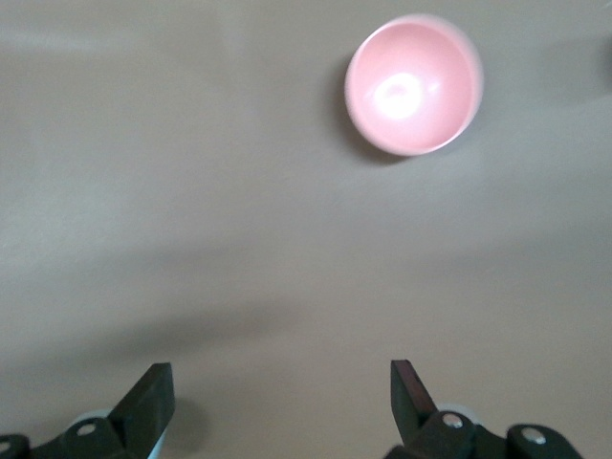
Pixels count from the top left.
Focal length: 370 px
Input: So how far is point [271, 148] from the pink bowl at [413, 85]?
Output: 17.3 centimetres.
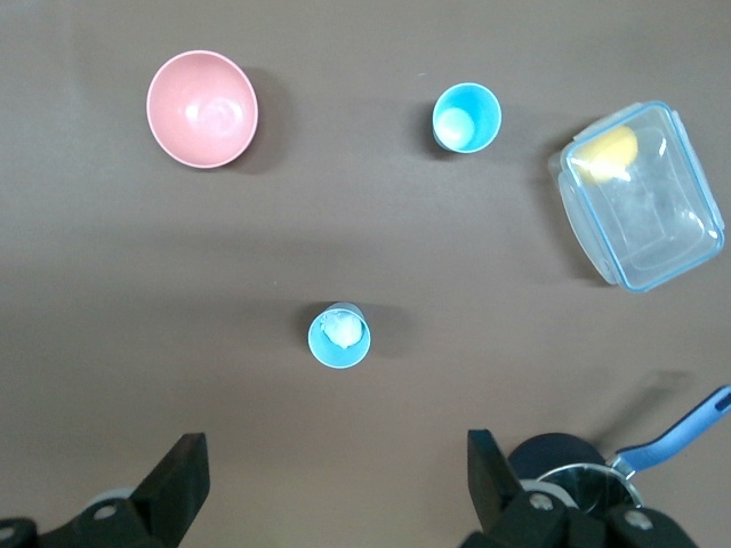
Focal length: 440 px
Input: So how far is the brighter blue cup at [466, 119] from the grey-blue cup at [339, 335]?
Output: 33.2 centimetres.
